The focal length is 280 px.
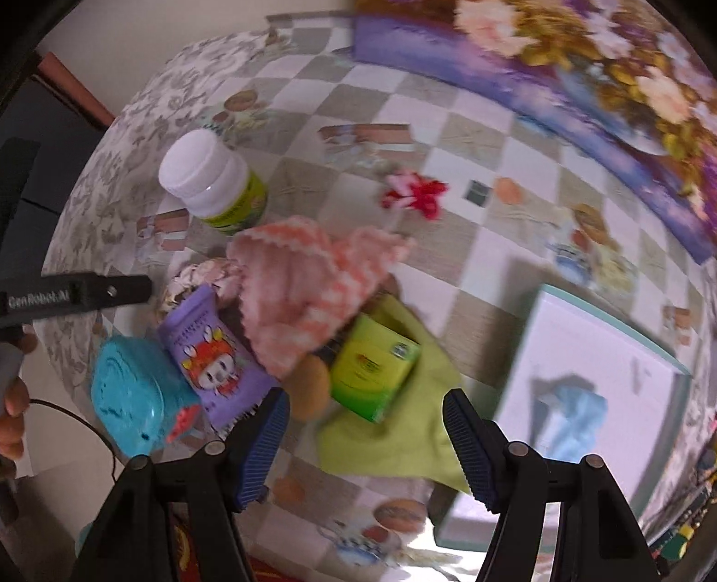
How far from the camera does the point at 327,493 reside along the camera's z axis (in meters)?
0.198

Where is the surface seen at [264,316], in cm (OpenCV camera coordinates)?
(-7.0, 1.8, 20.3)

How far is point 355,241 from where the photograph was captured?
8.20 inches

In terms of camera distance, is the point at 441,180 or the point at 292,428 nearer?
the point at 292,428

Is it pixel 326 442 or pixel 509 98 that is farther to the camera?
pixel 509 98

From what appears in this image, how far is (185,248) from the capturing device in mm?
251

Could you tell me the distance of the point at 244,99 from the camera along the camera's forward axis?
285 millimetres

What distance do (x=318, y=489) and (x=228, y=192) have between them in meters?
0.251

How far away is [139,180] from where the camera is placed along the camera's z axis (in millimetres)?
282

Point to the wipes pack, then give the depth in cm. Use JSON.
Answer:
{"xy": [210, 352], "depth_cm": 18.6}

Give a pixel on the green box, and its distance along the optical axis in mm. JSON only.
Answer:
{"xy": [374, 368], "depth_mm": 187}

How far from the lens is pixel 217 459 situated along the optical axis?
6.4 centimetres

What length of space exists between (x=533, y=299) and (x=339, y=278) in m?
0.165

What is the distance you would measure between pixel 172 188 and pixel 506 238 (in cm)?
26.2

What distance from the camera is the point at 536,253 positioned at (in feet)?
0.714

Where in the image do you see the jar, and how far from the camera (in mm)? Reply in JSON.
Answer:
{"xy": [210, 181], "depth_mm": 161}

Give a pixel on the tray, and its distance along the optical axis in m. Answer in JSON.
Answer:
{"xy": [534, 361], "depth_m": 0.199}

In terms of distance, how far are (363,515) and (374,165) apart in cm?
31.9

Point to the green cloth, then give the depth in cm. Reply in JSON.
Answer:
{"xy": [404, 434], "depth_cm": 18.4}

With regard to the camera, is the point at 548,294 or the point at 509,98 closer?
the point at 548,294

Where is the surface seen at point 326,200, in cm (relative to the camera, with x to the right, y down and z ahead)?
(-2.9, -8.2, 24.4)

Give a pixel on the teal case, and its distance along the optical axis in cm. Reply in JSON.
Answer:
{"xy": [134, 399], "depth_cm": 13.9}

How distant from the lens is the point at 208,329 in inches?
7.60
